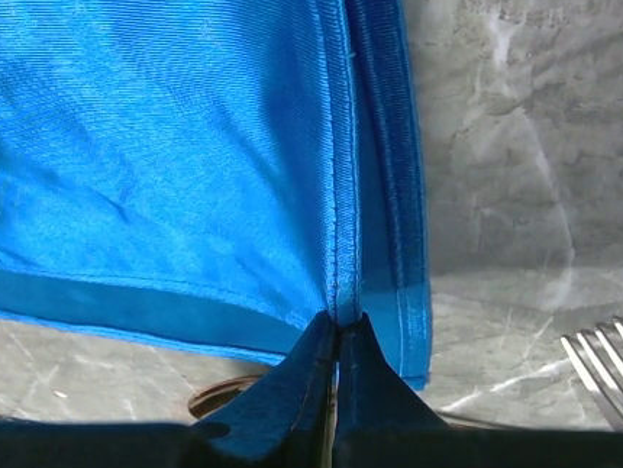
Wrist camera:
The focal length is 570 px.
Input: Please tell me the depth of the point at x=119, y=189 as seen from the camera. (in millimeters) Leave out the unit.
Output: 167
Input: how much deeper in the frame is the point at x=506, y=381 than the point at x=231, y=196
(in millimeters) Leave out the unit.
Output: 32
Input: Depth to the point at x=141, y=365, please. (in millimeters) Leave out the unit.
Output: 267
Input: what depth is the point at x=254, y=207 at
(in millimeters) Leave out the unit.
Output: 149
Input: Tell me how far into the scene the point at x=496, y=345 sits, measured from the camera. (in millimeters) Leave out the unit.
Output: 166
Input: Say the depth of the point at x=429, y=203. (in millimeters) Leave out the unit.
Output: 129
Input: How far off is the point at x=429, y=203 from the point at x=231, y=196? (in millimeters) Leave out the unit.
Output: 52
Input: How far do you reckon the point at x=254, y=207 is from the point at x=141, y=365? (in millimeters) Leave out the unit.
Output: 150
